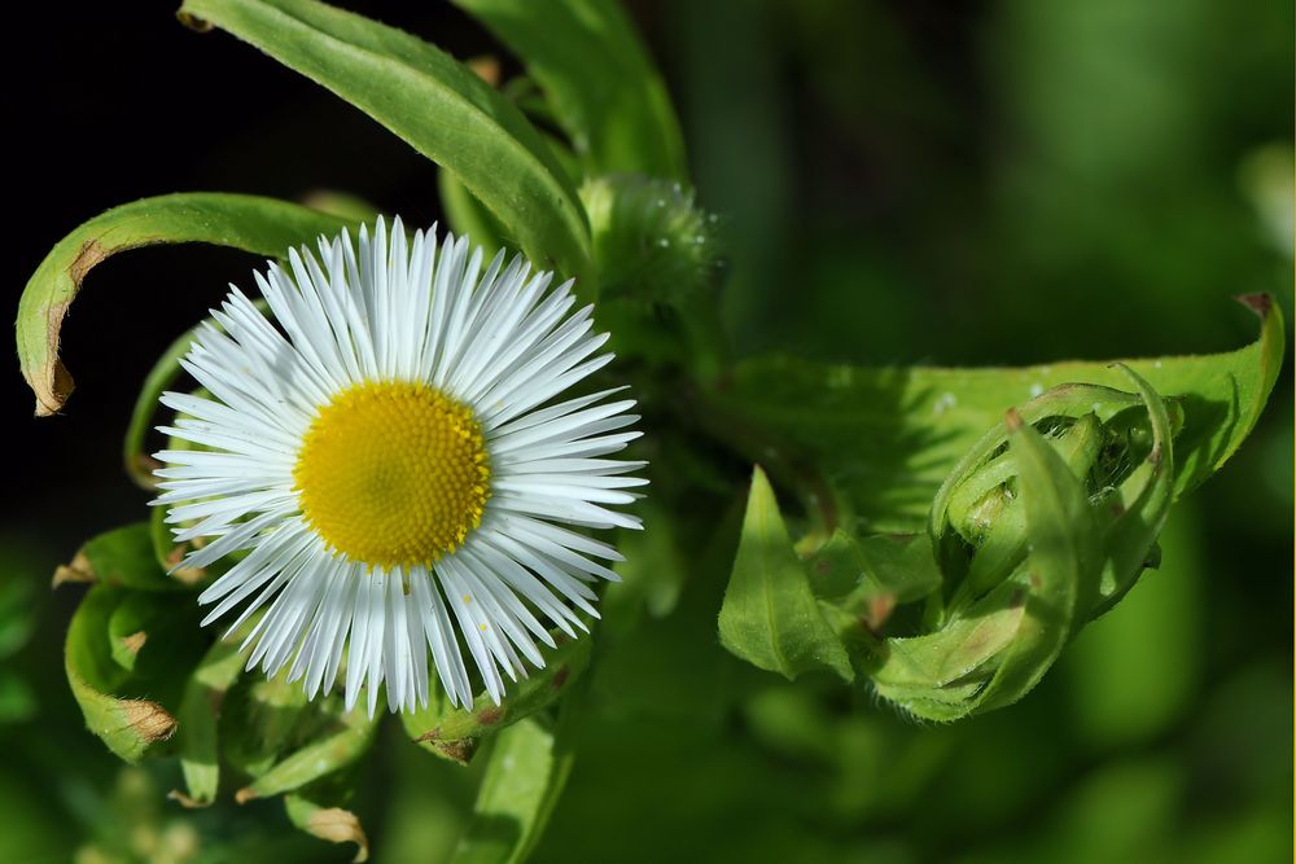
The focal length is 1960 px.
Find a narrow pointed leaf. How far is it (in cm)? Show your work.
Location: (135, 233)
Edges: (16, 329), (306, 207)
Size in pixels = sqrt((306 - 16)^2 + (329 - 207)^2) = 315 px
True size ≈ 1.1 cm
Depth = focal length * true size / size in pixels = 1960 * 1.1 / 315 = 6.8 cm
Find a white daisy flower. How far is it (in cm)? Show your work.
Location: (399, 468)
Edges: (380, 219), (423, 705)
Size in pixels = sqrt((423 - 380)^2 + (705 - 219)^2) = 488 px
True size ≈ 1.8 cm
Depth = focal length * true size / size in pixels = 1960 * 1.8 / 488 = 7.2 cm
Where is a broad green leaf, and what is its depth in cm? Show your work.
Location: (948, 415)
Edges: (719, 435), (1269, 389)
Size in pixels = sqrt((1269 - 719)^2 + (435 - 389)^2) = 552 px
True size ≈ 2.4 cm
Depth = focal length * true size / size in pixels = 1960 * 2.4 / 552 = 8.5 cm
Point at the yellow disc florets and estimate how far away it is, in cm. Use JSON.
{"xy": [392, 474], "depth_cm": 7.2}
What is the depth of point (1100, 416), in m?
0.072
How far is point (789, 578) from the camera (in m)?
0.069
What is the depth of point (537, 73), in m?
0.090
